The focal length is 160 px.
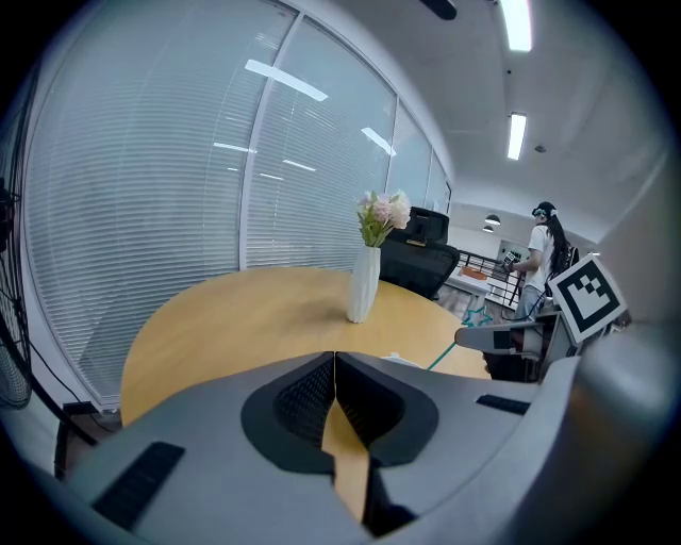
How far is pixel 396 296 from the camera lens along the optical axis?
690 millimetres

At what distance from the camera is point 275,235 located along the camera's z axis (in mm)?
782

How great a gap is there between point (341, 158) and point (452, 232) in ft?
14.496

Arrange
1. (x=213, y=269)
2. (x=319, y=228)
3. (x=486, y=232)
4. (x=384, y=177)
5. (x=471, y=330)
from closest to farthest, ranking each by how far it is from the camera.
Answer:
(x=471, y=330) → (x=213, y=269) → (x=319, y=228) → (x=384, y=177) → (x=486, y=232)

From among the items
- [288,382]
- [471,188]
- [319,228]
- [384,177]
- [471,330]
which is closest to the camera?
[288,382]

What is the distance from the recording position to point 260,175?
2.067ft

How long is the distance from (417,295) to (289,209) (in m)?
0.790

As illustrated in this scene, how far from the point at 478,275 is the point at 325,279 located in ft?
5.159

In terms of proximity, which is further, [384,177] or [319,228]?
[384,177]

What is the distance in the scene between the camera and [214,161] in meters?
0.477

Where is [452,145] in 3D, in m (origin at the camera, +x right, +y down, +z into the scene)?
(2.454, -2.790, 2.514)

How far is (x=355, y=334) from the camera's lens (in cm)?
39.1

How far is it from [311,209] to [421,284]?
80.2 cm

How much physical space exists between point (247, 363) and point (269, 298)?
10.48 inches

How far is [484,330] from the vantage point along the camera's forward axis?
142 mm

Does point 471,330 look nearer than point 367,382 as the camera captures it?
No

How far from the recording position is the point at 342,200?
1.025 metres

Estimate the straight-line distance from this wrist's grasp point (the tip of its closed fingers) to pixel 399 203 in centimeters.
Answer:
29.0

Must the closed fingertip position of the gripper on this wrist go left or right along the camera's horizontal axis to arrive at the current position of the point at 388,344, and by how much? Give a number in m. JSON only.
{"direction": "right", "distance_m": 0.112}

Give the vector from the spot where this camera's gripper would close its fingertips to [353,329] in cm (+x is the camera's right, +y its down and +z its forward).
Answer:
(2.9, 9.5, 30.0)

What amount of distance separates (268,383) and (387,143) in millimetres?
1686

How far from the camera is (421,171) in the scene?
178.9 centimetres

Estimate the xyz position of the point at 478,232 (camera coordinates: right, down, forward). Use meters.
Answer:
(3.751, -1.104, 3.505)

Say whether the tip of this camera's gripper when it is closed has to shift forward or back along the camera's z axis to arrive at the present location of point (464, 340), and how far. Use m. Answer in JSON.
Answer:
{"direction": "forward", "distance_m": 0.047}

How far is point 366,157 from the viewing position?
104.2cm

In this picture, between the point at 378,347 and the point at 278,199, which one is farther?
the point at 278,199

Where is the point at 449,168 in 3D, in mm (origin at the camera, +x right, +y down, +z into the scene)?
(2360, -2255, 2707)
